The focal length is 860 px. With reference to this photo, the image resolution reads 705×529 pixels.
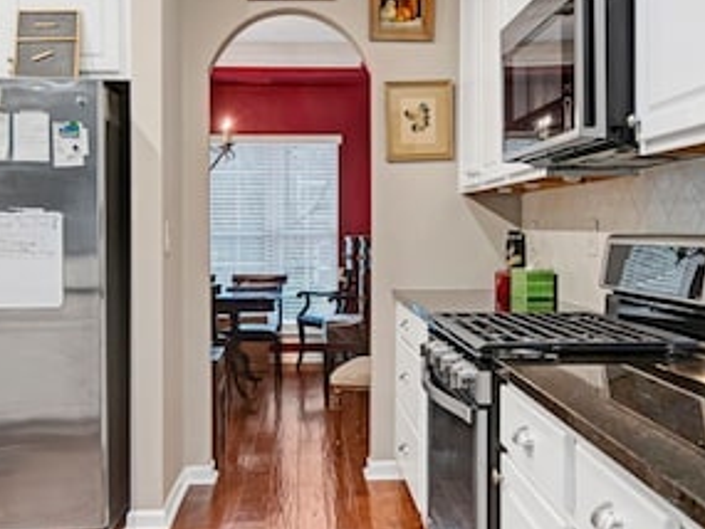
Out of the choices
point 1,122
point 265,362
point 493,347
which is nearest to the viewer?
point 493,347

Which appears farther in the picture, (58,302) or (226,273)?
(226,273)

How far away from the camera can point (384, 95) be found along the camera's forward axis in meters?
4.09

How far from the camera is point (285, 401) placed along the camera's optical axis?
6.12m

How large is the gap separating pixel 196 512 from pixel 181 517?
0.08m

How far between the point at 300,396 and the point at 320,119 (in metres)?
2.74

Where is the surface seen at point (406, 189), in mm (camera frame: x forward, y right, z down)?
(4141, 262, -365)

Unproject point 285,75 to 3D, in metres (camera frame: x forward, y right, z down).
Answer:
(7.62, -0.59, -1.69)

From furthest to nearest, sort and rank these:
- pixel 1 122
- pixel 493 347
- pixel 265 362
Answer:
pixel 265 362 → pixel 1 122 → pixel 493 347

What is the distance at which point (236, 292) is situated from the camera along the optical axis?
7185mm

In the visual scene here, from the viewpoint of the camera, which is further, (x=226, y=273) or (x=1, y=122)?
(x=226, y=273)

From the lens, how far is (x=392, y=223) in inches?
163

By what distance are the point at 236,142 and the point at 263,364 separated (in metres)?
2.02

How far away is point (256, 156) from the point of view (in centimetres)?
787

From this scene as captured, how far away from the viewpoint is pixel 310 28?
6939 millimetres

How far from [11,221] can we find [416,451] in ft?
5.81

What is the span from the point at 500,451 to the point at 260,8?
276 centimetres

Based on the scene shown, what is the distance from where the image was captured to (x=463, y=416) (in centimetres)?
212

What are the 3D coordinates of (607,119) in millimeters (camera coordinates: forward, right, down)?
(1941, 577, -329)

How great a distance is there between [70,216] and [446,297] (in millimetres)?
1558

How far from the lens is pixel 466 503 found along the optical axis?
2132 mm

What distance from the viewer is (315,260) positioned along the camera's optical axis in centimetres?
797
